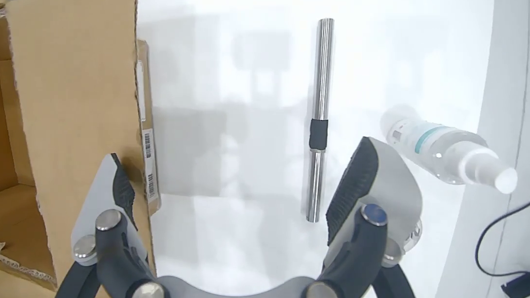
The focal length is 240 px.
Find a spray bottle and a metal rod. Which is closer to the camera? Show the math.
Spray bottle: at (438, 152), depth: about 16.5 cm
Metal rod: at (319, 116), depth: about 26.0 cm
Comparison: 16.5 < 26.0
Closer to the camera: spray bottle
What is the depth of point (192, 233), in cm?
34.8
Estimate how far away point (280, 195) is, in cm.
30.1
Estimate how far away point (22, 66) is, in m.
0.16
